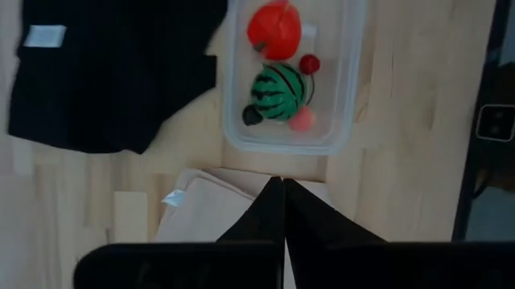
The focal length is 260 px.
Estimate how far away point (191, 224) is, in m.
0.329
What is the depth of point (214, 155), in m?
0.329
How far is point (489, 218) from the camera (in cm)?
37.9
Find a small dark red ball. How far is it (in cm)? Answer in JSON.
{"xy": [310, 63], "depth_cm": 30.0}
